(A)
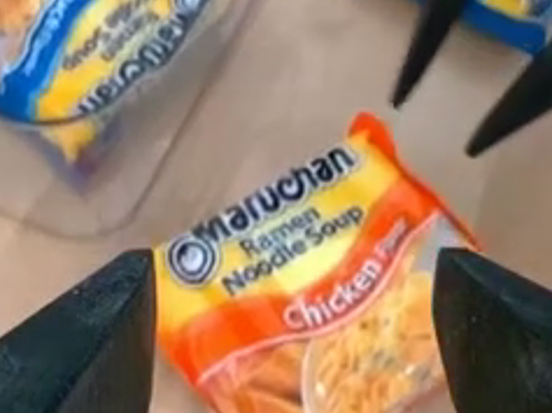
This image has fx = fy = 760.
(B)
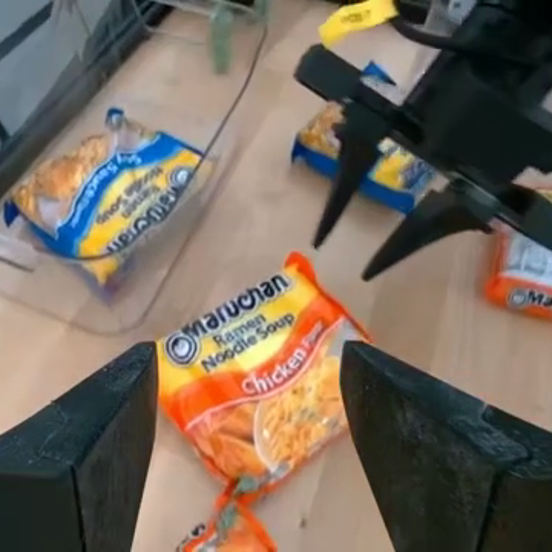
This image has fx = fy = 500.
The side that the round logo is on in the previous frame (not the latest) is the left.
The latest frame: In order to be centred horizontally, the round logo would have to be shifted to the right.
